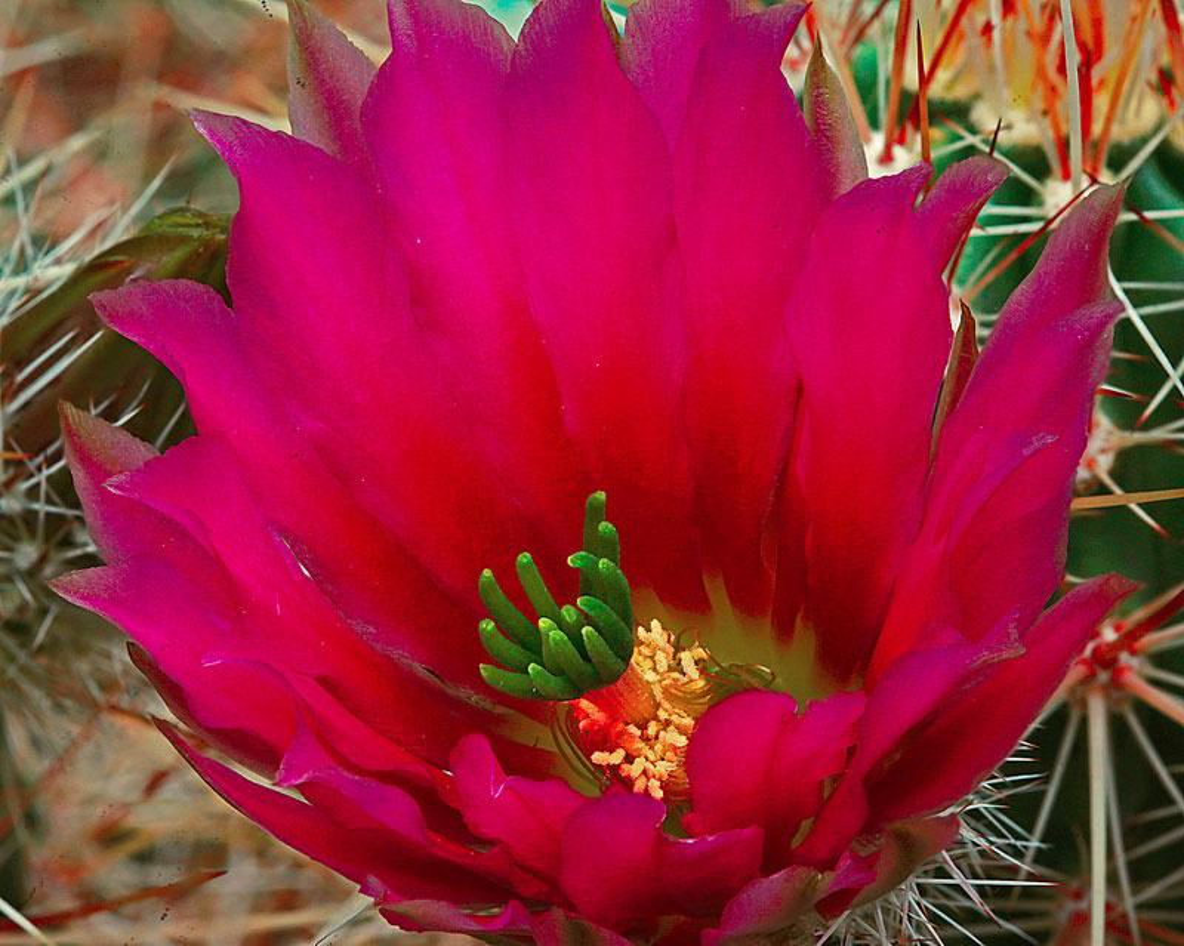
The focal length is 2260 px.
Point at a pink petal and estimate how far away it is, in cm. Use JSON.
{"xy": [865, 403], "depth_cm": 15.6}
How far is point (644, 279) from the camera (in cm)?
16.5
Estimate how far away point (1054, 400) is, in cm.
14.7
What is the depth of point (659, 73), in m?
0.164
